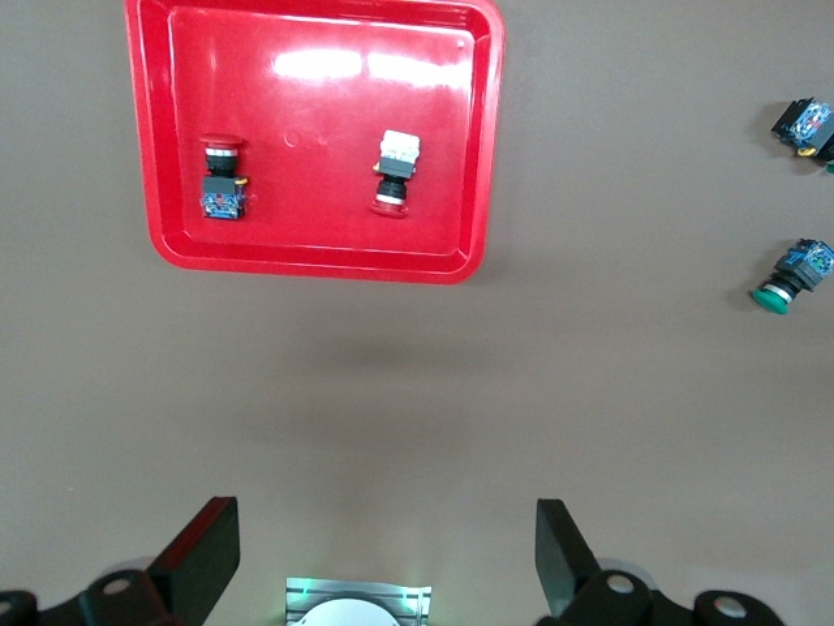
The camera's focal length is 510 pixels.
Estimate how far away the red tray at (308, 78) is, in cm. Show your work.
True span ≈ 33.2 cm
Opposite edges: (140, 141), (494, 141)
Span in the image = 494 - 140 = 354 px
Distance = focal length * true span / span in the image = 510 * 33.2 / 354 = 47.8 cm
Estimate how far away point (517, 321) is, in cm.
56.0
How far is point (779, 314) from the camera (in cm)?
56.2
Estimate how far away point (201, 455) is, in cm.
60.9
